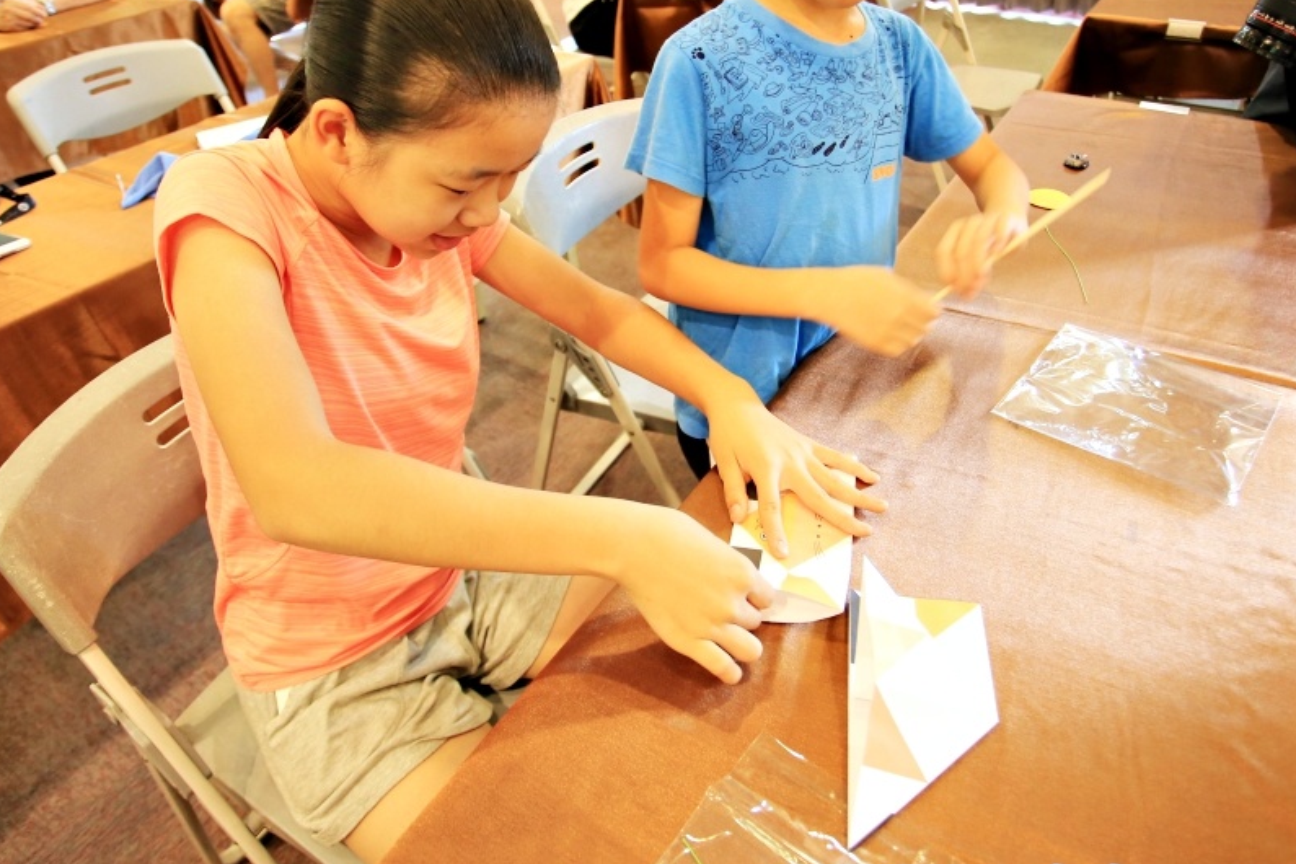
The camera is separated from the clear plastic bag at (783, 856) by 64 cm.
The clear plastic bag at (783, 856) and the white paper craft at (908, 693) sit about 14 cm from each other.
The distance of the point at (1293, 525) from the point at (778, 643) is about 44 cm.
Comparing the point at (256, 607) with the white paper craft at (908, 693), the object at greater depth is the point at (256, 607).
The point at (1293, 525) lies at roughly 80 cm from the camera.
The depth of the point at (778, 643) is 74 cm.
